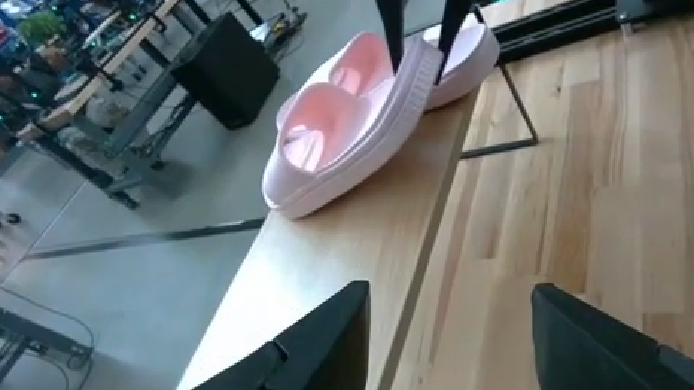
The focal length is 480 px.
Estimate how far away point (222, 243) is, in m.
2.590
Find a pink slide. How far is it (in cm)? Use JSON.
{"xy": [353, 113], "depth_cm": 42.0}
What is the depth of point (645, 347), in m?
0.073
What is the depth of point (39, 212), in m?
4.460
